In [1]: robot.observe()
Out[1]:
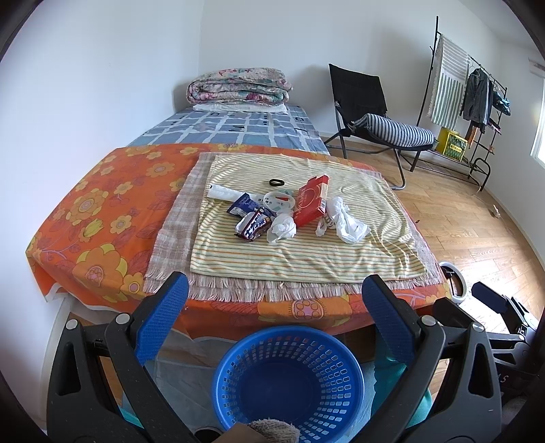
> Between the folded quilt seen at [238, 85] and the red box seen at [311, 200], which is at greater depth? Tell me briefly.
Farther: the folded quilt
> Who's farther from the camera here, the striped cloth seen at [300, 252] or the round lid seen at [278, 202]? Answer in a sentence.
The round lid sits farther back.
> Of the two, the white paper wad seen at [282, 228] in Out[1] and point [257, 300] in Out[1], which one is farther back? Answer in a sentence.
The white paper wad seen at [282, 228] in Out[1] sits farther back.
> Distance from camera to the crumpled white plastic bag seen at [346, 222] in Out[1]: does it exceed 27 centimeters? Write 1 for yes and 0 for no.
1
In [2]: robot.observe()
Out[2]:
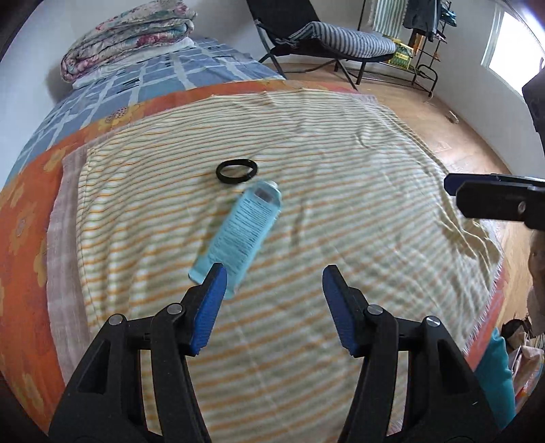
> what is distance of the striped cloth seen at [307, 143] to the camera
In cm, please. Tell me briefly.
25.3 centimeters or so.
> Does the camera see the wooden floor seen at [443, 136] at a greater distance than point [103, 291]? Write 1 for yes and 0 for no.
1
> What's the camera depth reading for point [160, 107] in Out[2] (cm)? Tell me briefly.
Around 30.9 centimeters.
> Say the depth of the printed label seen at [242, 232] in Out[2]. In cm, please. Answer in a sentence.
That's 16.5 centimeters.
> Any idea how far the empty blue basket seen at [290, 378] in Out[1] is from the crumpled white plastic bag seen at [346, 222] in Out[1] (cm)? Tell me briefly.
Roughly 42.8 centimeters in a straight line.
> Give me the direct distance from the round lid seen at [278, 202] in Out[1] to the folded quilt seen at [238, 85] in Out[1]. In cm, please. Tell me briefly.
Approximately 117.6 centimeters.
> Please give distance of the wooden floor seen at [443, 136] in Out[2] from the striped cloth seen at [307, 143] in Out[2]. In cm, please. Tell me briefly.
About 161.2 centimeters.
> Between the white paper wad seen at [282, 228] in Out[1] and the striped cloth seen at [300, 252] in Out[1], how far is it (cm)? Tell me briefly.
roughly 5.7 centimeters
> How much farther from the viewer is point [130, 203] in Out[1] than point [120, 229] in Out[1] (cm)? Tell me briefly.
Just about 7.0 centimeters.
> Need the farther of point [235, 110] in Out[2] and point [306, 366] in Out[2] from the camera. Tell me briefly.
Farther: point [235, 110] in Out[2]
